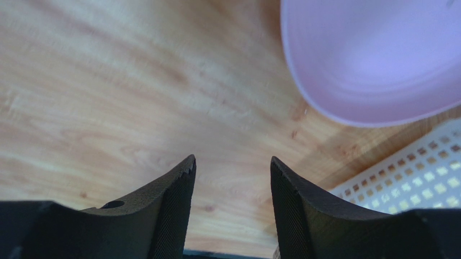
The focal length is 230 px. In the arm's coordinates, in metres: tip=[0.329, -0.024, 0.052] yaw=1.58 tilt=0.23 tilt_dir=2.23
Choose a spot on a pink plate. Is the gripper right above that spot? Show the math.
Pink plate: pixel (373, 49)
Spot straight below the gripper: (222, 116)
Error right in the image ≈ 0.104 m
Error up in the image ≈ 0.050 m
Image right, in the arm's axes = (cos(yaw), sin(yaw)) = (cos(1.58), sin(1.58)) = (-0.009, 1.000)
Image up, in the arm's axes = (-sin(yaw), cos(yaw)) = (-1.000, -0.009)
Move = error right × image right + error up × image up = 0.104 × (-0.009, 1.000) + 0.050 × (-1.000, -0.009) = (-0.051, 0.104) m
New position = tip + move = (0.329, -0.024) + (-0.051, 0.104) = (0.278, 0.080) m
Distance to move = √((-0.051)² + 0.104²) = 0.116 m
Lined up (within 0.02 m)? 0.116 ≥ 0.02, so no
